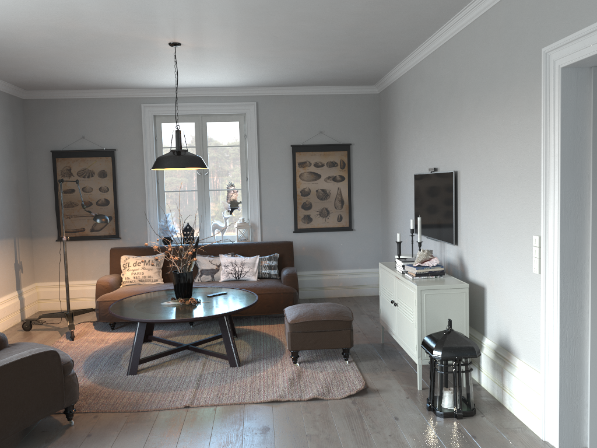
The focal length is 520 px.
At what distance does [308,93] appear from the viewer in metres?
6.65

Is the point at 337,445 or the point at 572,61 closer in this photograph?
the point at 572,61

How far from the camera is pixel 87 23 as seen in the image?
12.6 feet

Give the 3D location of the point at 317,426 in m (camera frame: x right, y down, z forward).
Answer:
(0.12, 1.27, 3.20)

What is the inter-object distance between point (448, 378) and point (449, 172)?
1743mm

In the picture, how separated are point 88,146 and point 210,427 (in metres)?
4.47

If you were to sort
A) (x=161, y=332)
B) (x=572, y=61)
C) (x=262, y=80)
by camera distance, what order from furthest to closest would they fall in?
(x=262, y=80), (x=161, y=332), (x=572, y=61)

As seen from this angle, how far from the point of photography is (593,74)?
2.70m

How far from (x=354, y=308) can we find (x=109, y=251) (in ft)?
10.4

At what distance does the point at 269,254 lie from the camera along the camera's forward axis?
241 inches

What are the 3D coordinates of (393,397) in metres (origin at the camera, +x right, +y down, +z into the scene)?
(0.66, 1.23, 3.60)

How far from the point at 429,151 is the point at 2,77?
4557 millimetres

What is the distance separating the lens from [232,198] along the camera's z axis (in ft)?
22.1

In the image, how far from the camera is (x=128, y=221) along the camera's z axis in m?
6.59

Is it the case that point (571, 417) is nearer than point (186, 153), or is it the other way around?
point (571, 417)

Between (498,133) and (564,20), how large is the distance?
0.89 meters

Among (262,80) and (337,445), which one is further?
(262,80)

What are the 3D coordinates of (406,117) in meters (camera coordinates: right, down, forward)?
(1.16, -1.10, 5.54)

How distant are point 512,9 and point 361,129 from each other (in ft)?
11.7

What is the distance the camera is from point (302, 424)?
3.24 m

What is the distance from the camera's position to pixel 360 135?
6749 mm

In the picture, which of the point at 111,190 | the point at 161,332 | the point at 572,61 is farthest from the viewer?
the point at 111,190

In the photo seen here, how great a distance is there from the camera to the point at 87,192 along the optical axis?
649 cm
